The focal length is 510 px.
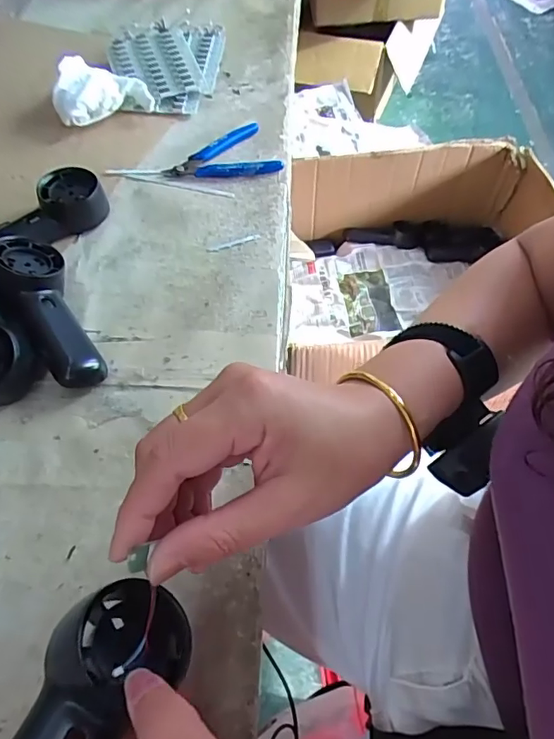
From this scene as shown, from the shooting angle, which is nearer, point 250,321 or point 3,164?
point 250,321

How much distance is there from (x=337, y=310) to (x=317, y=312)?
3.5 cm

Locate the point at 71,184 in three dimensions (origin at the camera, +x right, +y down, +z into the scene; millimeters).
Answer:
(-197, -177, 491)

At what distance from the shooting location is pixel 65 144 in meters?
0.567

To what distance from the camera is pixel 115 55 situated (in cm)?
64.1

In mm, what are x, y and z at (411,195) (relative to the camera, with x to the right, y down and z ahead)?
(255, -328, 969)

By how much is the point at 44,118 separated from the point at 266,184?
0.275 metres

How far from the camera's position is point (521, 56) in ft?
6.481

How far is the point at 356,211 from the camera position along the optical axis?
986mm

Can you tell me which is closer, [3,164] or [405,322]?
[3,164]

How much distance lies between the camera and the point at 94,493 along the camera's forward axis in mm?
356

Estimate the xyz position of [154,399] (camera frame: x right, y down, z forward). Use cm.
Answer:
(-9.5, 2.3, 39.5)

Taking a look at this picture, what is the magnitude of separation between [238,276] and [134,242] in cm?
11.0

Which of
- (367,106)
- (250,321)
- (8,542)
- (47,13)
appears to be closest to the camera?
(8,542)

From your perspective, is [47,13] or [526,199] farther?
[526,199]

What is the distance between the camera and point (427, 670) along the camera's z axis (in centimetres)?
33.2

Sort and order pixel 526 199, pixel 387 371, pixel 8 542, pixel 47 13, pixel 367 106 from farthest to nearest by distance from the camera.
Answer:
1. pixel 367 106
2. pixel 526 199
3. pixel 47 13
4. pixel 8 542
5. pixel 387 371

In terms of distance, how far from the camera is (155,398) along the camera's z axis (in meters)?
0.395

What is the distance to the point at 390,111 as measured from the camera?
1825mm

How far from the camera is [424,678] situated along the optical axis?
33.0cm

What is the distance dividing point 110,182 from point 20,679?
44.6cm

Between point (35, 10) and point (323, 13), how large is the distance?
3.756ft

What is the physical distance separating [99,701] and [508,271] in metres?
0.342
